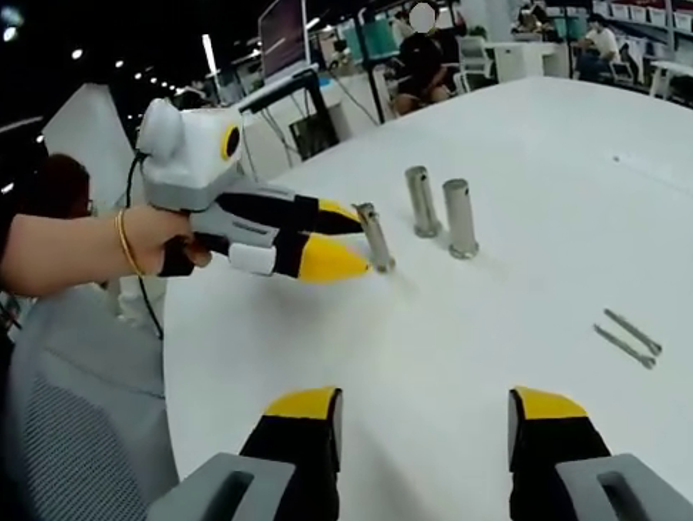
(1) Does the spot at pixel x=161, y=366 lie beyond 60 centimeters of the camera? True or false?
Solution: false
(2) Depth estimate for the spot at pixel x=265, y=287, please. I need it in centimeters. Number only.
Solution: 30.3
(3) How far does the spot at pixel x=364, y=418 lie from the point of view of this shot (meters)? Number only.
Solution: 0.165
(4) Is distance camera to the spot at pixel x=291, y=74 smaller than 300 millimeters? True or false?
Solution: false
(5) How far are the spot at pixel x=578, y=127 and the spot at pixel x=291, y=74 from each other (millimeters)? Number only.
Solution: 580
